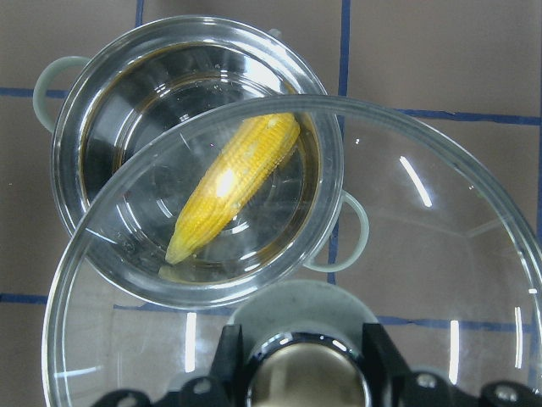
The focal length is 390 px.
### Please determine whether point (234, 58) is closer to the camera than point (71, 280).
No.

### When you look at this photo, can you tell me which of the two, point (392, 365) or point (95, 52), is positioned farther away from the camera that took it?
Point (95, 52).

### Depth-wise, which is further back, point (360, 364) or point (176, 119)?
Point (176, 119).

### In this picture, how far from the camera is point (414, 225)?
45.1 centimetres.

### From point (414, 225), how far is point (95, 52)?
42.1 centimetres.

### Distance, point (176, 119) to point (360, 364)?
33.7 centimetres.

